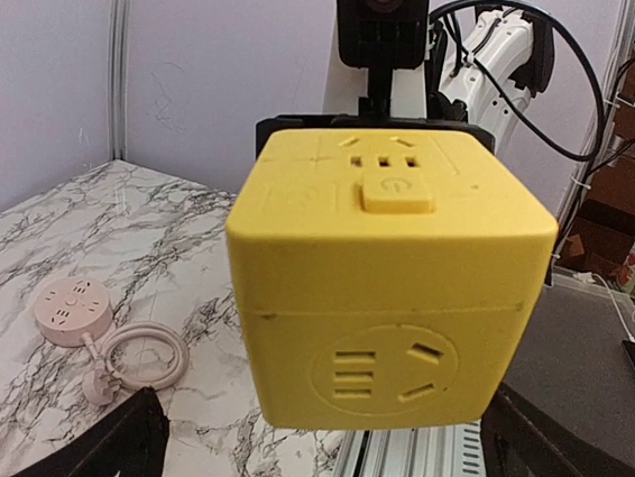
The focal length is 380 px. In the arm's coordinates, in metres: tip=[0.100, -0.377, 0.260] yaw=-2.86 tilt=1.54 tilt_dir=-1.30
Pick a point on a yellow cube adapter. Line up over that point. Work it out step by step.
Yellow cube adapter: pixel (390, 251)
Spot straight below the gripper: (322, 412)
Offset right in the picture ≈ 0.002 m
Offset up in the picture ≈ -0.009 m (as if seen from straight overhead; perspective puts the point's pixel above the landing spot)
Picture right, in the arm's axes = (cos(yaw), sin(yaw)) = (cos(-2.86), sin(-2.86)) = (-0.961, -0.278)
Picture up, in the arm's axes = (-sin(yaw), cos(yaw)) = (0.278, -0.961)
Move = offset right · picture right + offset up · picture up = 0.002 · (-0.961, -0.278) + (-0.009) · (0.278, -0.961) = (-0.004, 0.008) m
Target = tip + move = (0.100, -0.377) + (-0.004, 0.008) = (0.096, -0.369) m
Length of the move = √((-0.004)² + 0.008²) = 0.009 m
Lined up before the move (within 0.02 m)? 0.009 < 0.02, so yes
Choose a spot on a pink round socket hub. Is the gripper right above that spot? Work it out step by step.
Pink round socket hub: pixel (71, 305)
Spot straight below the gripper: (322, 412)
Offset right in the picture ≈ -0.265 m
Offset up in the picture ≈ 0.230 m
Picture right, in the arm's axes = (cos(yaw), sin(yaw)) = (cos(-2.86), sin(-2.86)) = (-0.961, -0.278)
Picture up, in the arm's axes = (-sin(yaw), cos(yaw)) = (0.278, -0.961)
Move = offset right · picture right + offset up · picture up = -0.265 · (-0.961, -0.278) + 0.230 · (0.278, -0.961) = (0.319, -0.147) m
Target = tip + move = (0.100, -0.377) + (0.319, -0.147) = (0.419, -0.524) m
Length of the move = √(0.319² + (-0.147)²) = 0.351 m
Lined up (within 0.02 m)? 0.351 ≥ 0.02, so no
